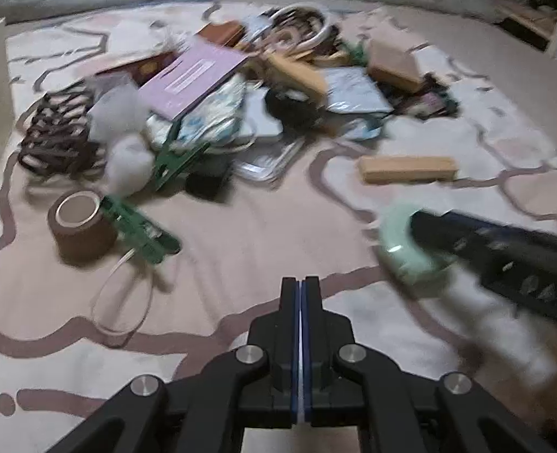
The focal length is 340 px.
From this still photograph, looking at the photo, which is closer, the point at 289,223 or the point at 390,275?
the point at 390,275

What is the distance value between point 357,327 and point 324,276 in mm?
35

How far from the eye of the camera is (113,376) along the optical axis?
13.7cm

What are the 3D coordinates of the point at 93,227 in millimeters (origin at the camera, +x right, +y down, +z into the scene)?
(-105, 2, 171)

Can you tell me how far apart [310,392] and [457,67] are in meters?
0.57

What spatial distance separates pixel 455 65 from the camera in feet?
1.50

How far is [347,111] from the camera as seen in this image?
0.28 m

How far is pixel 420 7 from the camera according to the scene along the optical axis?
87.3cm

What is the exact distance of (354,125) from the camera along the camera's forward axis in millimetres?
287

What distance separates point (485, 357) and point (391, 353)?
0.06 meters

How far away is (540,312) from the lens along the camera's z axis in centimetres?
8.9

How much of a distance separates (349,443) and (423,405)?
8.5 centimetres

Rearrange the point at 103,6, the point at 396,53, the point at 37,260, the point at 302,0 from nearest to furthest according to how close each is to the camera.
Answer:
1. the point at 37,260
2. the point at 396,53
3. the point at 103,6
4. the point at 302,0

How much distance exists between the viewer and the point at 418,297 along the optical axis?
0.18 meters

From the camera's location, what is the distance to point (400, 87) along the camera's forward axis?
1.073 feet

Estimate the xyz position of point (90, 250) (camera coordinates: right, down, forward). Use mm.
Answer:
(-111, 16, 177)

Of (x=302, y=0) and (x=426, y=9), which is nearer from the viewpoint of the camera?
(x=302, y=0)

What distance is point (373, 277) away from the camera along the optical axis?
0.19 m

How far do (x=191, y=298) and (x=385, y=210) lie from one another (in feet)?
0.48

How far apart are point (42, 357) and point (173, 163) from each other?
145mm

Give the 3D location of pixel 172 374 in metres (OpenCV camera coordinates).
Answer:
(-0.050, 0.069, 0.141)

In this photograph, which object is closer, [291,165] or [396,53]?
[291,165]

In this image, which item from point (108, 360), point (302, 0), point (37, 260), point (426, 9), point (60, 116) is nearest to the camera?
point (108, 360)
